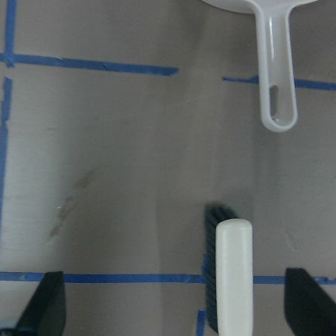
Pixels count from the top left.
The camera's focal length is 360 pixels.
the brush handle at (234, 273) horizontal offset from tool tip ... 7.9 cm to the right.
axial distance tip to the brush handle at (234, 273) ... 20.3 cm.
